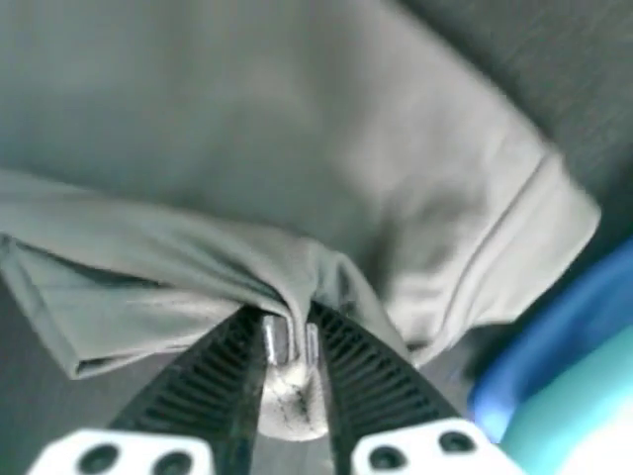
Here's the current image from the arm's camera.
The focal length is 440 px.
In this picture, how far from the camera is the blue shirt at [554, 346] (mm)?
167 millimetres.
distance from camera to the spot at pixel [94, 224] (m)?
0.141 metres.
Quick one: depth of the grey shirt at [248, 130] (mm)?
147 millimetres.
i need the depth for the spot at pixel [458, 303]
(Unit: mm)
158 millimetres.
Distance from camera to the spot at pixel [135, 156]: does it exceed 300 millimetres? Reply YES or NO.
NO.
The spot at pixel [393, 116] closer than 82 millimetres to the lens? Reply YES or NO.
NO.
